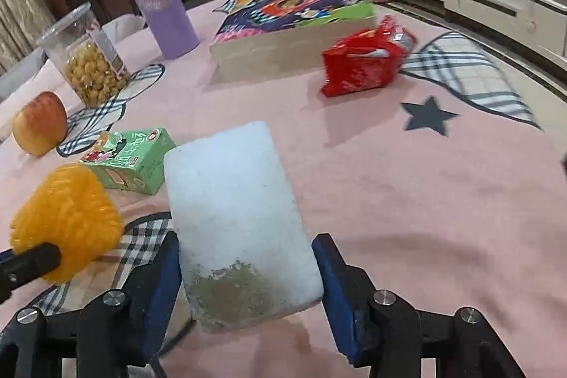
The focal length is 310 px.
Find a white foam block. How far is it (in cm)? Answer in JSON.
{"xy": [235, 211], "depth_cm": 10.7}
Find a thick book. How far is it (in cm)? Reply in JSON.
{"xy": [290, 27], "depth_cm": 28.2}
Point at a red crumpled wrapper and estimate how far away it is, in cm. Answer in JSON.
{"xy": [365, 62], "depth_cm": 22.2}
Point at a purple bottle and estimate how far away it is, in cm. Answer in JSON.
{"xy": [165, 2], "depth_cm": 39.3}
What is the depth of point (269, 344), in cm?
12.8
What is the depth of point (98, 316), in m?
0.065
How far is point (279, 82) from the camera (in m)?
0.291
